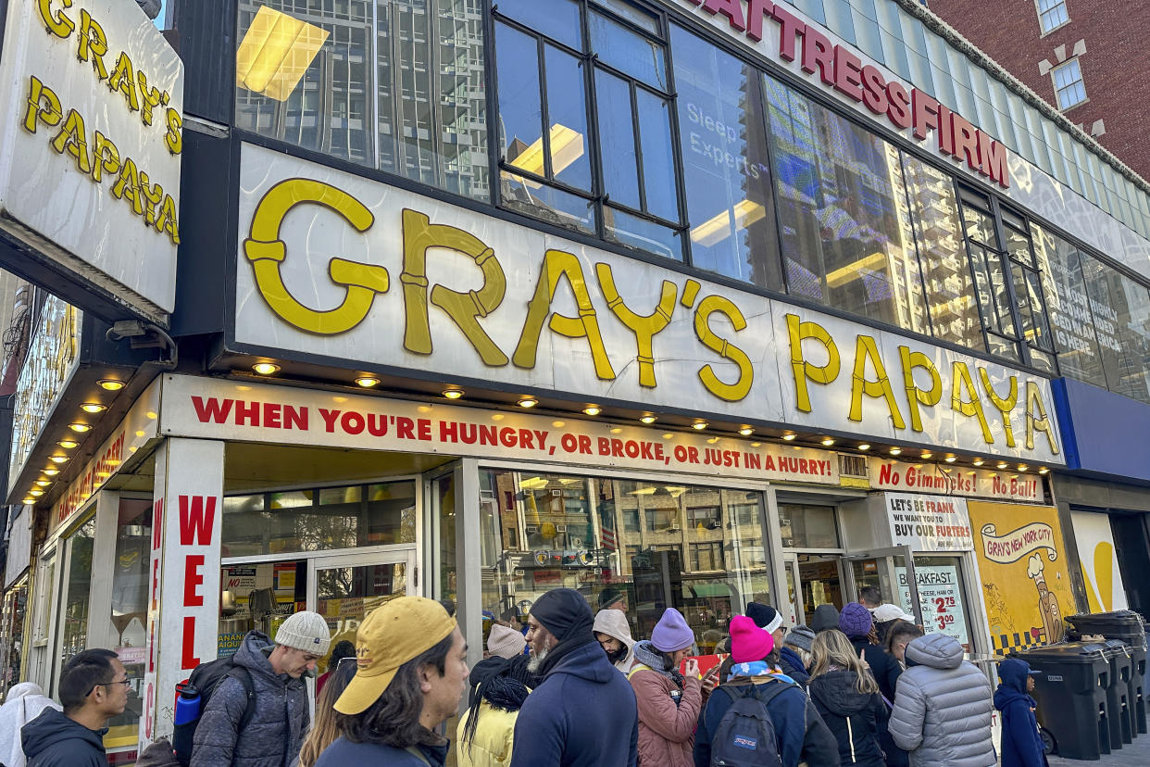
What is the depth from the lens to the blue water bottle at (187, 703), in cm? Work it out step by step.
Edge pixels: (186, 681), (182, 725)
Real span parallel to the image plane ≈ 22.4 cm
Span in the image = sqrt((186 - 182)^2 + (725 - 681)^2) = 44 px
Focal length ≈ 810 px
Distance = focal length * real span / span in the image = 810 * 22.4 / 44 = 412.4 cm
